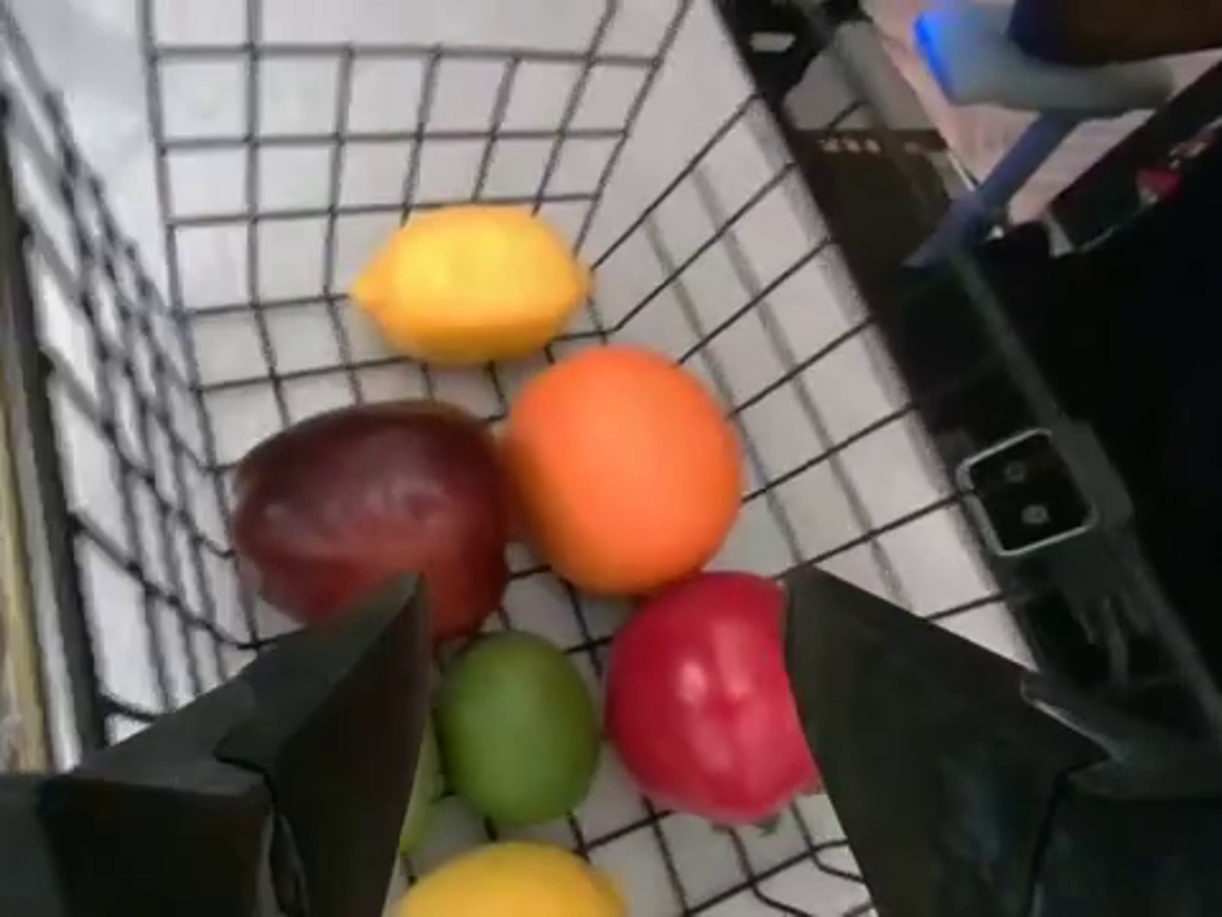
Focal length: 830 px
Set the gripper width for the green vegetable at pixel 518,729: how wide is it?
Probably around 1.6 inches.
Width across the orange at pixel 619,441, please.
It's about 2.6 inches across.
